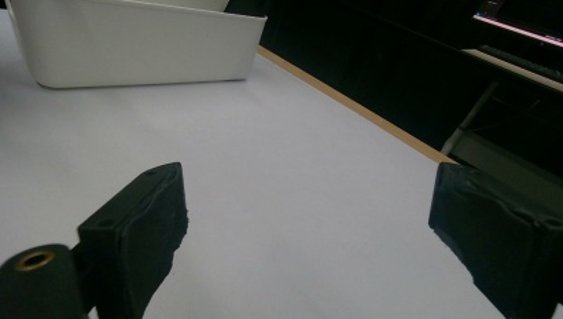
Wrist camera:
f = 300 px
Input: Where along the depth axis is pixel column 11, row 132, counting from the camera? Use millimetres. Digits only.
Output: 235
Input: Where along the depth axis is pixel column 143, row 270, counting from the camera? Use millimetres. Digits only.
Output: 68
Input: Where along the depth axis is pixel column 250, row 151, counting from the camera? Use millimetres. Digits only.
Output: 311
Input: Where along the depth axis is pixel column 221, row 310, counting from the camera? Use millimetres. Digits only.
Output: 175
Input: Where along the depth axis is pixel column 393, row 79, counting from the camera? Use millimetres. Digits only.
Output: 1646
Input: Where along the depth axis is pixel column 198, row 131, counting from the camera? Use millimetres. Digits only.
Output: 313
